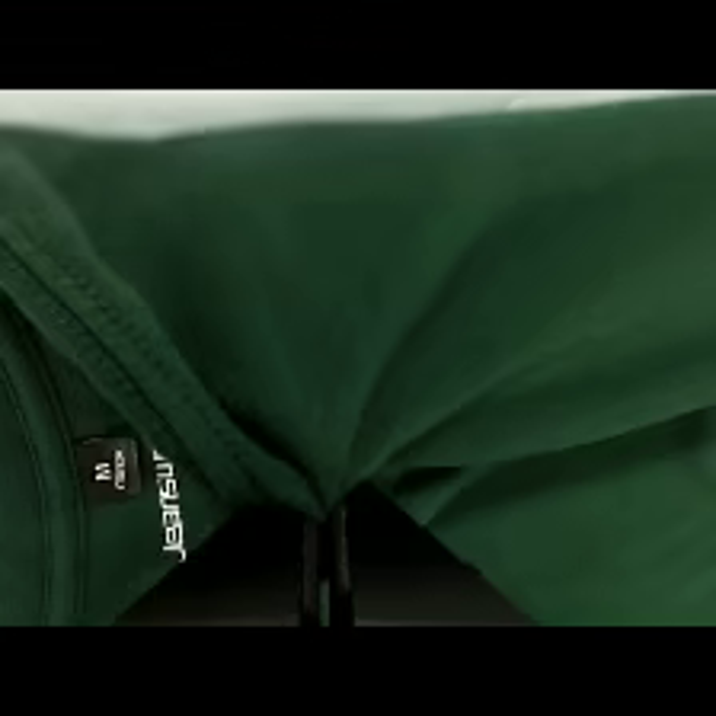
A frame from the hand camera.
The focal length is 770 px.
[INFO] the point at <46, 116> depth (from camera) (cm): 17.5
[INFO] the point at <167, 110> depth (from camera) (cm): 18.7
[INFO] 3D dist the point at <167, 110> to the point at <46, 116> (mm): 28
